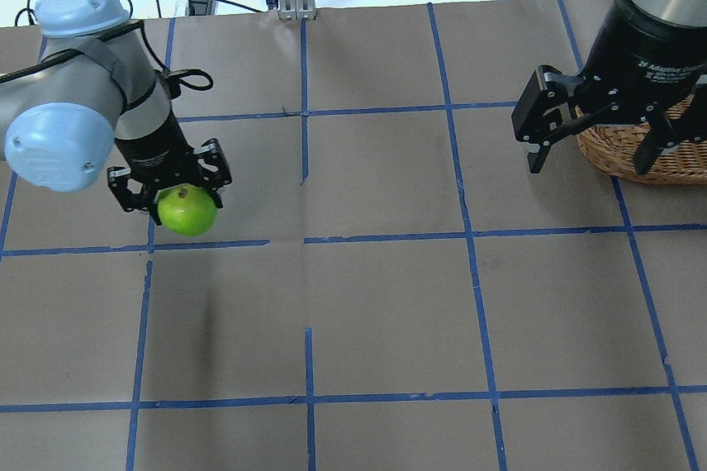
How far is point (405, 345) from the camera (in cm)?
80.8
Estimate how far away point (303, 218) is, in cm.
90.1
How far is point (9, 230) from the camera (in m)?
0.921
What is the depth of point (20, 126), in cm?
45.3
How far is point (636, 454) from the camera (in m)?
0.738
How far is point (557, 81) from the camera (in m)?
0.439
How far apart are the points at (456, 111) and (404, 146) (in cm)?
11.3
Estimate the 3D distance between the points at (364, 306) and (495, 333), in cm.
18.5
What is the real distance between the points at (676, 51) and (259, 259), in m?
0.603
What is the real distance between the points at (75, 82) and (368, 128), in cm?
57.4
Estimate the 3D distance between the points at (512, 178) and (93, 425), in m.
0.721
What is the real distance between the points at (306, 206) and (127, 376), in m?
0.367
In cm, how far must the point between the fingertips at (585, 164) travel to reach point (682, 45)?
16.2
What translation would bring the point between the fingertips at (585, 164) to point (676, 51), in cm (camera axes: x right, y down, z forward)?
-1.9, -4.9, -15.4
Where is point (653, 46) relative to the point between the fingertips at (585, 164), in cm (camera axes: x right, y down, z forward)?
-3.2, -5.3, -15.1
